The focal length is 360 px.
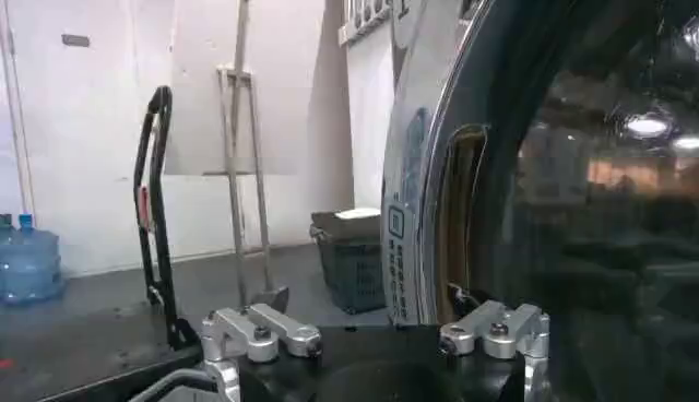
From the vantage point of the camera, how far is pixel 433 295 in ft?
0.853

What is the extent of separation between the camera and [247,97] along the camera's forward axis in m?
1.263

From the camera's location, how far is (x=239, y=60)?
1218 millimetres

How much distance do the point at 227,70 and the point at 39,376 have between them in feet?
3.235

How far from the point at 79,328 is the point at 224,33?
1053mm

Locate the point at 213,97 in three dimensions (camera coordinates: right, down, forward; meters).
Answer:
(-0.465, -0.365, 1.193)

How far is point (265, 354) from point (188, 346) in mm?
1011

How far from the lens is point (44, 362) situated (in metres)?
0.932

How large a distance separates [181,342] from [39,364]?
13.70 inches

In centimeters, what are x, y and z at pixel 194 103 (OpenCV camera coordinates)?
(-51.3, -33.8, 116.1)

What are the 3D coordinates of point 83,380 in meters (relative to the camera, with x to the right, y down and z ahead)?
(-0.634, 0.404, 0.839)

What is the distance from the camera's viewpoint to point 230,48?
1193 millimetres

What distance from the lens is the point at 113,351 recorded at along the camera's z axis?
978mm

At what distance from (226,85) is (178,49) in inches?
6.78

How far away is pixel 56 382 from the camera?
0.831 meters

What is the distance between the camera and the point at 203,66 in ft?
3.784

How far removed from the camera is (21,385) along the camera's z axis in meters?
0.828
